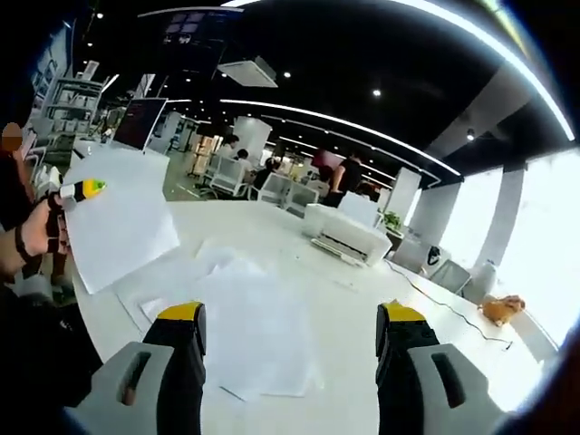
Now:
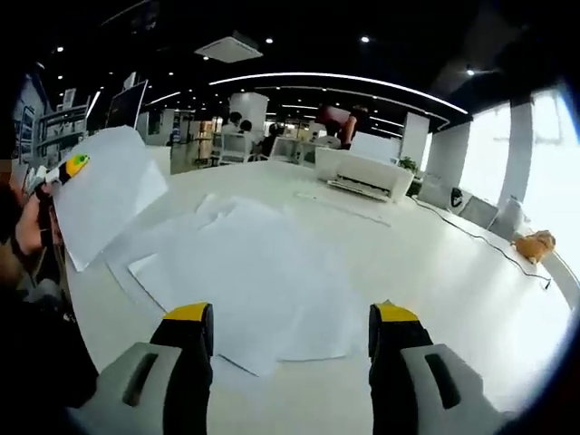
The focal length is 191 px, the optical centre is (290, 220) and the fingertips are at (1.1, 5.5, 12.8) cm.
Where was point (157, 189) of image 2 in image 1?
[171, 242]
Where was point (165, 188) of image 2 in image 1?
[177, 242]
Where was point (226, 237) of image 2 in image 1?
[222, 293]
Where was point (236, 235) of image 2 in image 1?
[230, 291]
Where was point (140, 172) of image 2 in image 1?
[158, 224]
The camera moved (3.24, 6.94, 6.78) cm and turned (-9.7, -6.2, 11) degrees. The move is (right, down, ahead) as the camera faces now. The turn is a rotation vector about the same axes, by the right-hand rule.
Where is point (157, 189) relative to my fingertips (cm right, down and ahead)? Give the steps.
Same point in image 1: (171, 242)
Lens distortion: too large to triangulate
Depth ≈ 22.5 cm
Right of the camera ≈ -19.3 cm
Down from the camera ≈ -4.4 cm
Offset = (right, down, depth) − fingertips = (-19.3, -4.4, 22.5) − (1.1, 5.5, 12.8) = (-20.4, -9.9, 9.7) cm
If I closed now, would that point be between the fingertips? no
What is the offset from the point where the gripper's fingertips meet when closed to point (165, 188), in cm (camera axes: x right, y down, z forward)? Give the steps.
Same point in image 1: (177, 242)
Lens distortion: too large to triangulate
Depth ≈ 23.6 cm
Right of the camera ≈ -18.5 cm
Down from the camera ≈ -4.6 cm
Offset = (right, down, depth) − fingertips = (-18.5, -4.6, 23.6) − (1.1, 5.5, 12.8) = (-19.6, -10.1, 10.8) cm
If I closed now, would that point be between the fingertips? no
